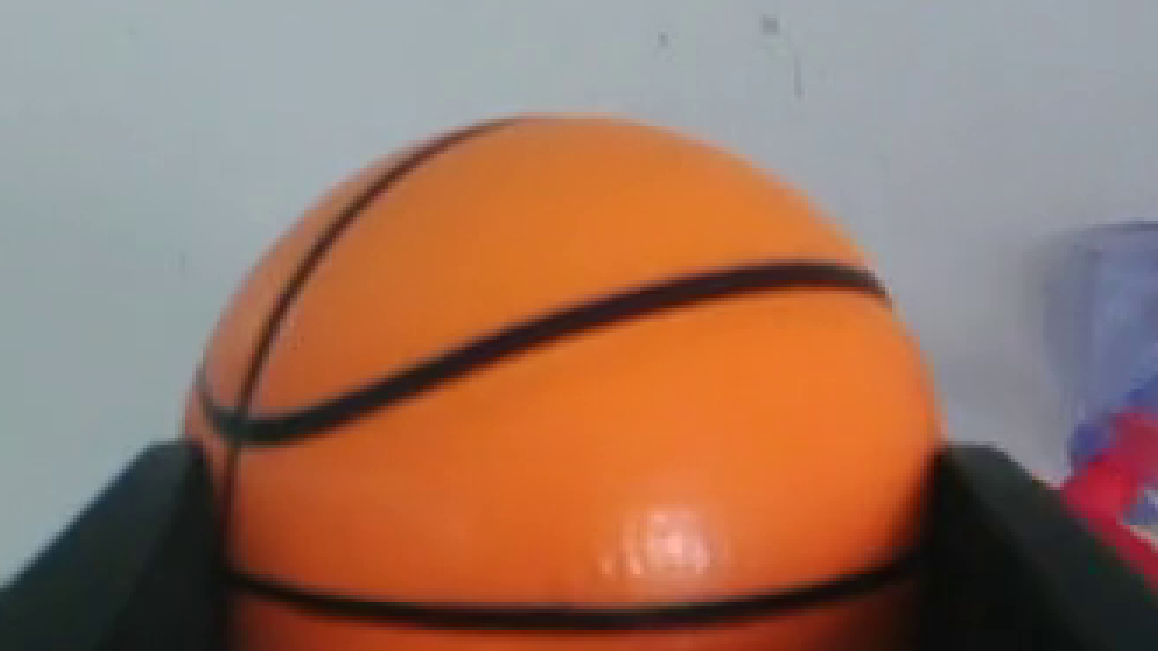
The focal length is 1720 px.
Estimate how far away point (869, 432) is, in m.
0.105
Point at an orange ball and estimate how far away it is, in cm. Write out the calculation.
Pixel: (565, 425)
Edge pixels: (230, 585), (923, 488)
Size in the image = √((923 - 230)² + (585 - 488)²) = 700 px
Physical size ≈ 4.3 cm
Depth = focal length × physical size / size in the image = 1720 × 4.3 / 700 = 10.6 cm
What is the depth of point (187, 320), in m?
0.385
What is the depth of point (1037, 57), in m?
0.193
